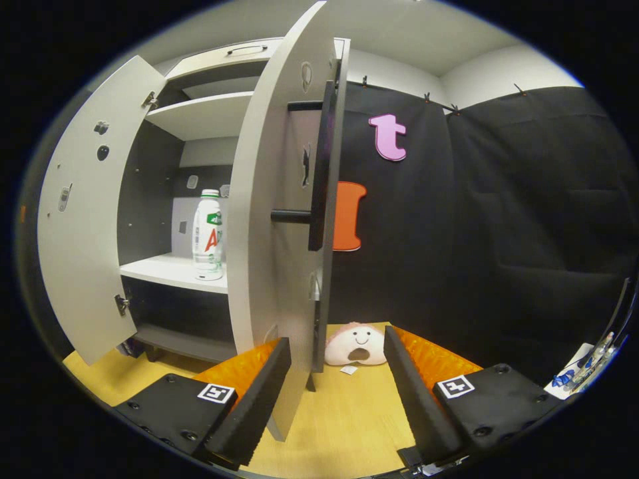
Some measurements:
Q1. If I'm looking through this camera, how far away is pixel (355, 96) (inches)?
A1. 34.1

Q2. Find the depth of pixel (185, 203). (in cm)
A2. 61.4

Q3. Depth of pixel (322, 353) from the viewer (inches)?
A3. 15.8

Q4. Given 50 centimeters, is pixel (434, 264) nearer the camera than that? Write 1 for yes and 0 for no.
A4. 0

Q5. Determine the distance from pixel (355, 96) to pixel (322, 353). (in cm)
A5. 124.2

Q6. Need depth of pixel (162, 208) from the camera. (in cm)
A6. 54.0

